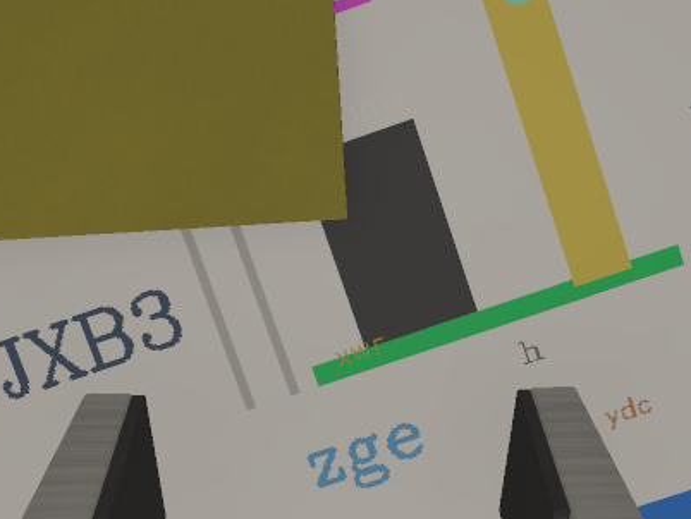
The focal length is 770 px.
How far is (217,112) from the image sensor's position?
116 mm

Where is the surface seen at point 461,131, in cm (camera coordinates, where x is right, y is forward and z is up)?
(1.8, 11.8, 2.0)

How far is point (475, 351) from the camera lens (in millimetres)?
122

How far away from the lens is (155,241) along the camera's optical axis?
0.398 feet

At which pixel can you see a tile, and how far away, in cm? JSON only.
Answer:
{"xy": [126, 74], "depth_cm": 11.6}

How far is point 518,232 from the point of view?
119 mm

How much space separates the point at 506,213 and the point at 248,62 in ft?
0.149

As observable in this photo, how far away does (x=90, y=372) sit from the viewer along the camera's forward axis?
0.124m

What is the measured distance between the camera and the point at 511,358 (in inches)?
4.79

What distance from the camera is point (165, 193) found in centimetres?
11.8

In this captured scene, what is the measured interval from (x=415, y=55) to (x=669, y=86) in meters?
0.039

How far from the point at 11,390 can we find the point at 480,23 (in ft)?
0.307

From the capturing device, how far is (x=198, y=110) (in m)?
0.116

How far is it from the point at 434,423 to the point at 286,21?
0.218 ft

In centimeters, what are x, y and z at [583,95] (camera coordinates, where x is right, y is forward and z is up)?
(3.6, 11.6, 2.5)
